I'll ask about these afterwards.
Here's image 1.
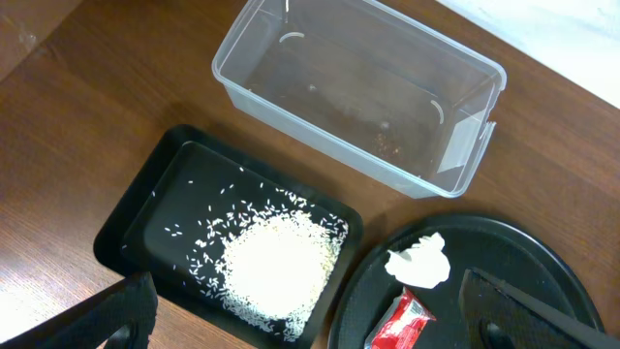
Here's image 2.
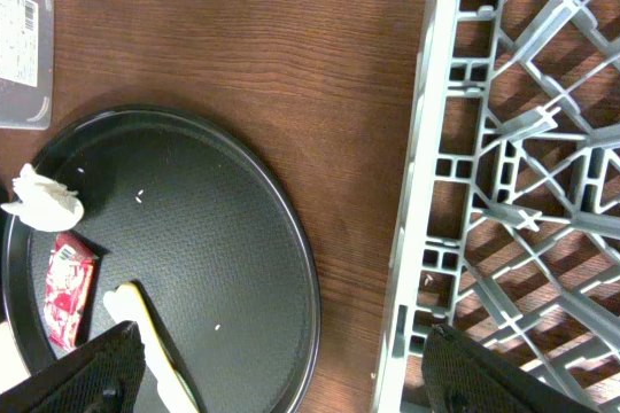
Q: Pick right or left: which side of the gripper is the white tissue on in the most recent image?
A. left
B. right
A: A
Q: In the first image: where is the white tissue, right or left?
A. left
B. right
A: B
